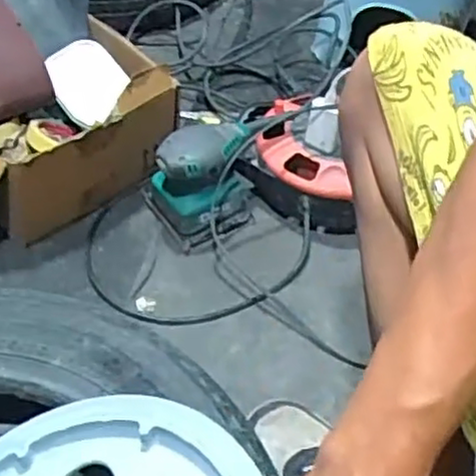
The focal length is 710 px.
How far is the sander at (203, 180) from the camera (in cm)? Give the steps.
Endpoints: (188, 124), (188, 253)
Actual size ≈ 16.1 cm
Size in the image = 253 − 124 = 129 px
Distance = focal length × actual size / size in the image = 710 × 16.1 / 129 = 88.6 cm
